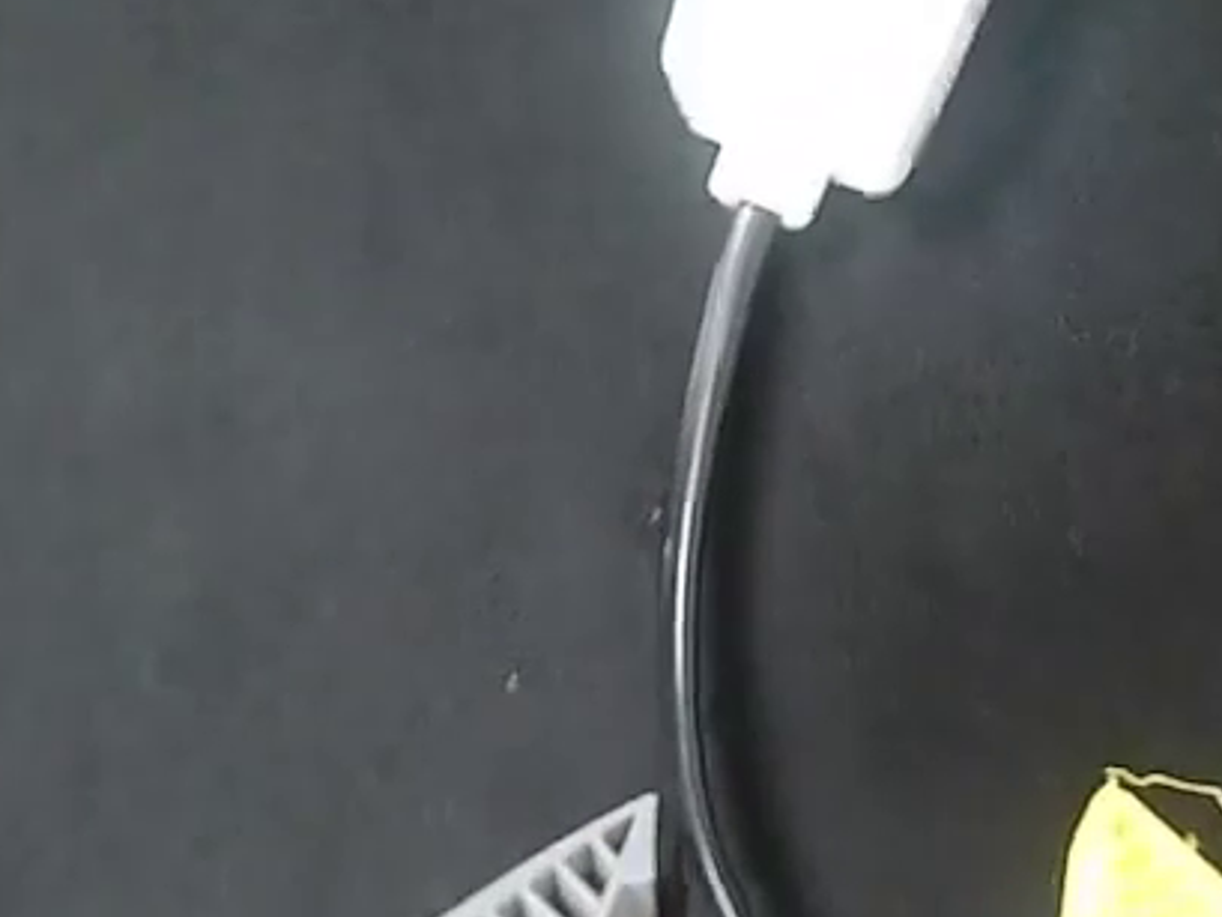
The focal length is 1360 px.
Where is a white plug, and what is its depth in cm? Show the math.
Pixel: (817, 40)
Endpoints: (670, 79), (951, 79)
Span in the image = 951 - 670 = 281 px
True span ≈ 3.0 cm
Depth = focal length × true span / span in the image = 1360 × 3.0 / 281 = 14.5 cm
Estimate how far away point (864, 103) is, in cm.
14.7
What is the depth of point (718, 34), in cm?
14.8
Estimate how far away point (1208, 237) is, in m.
0.15
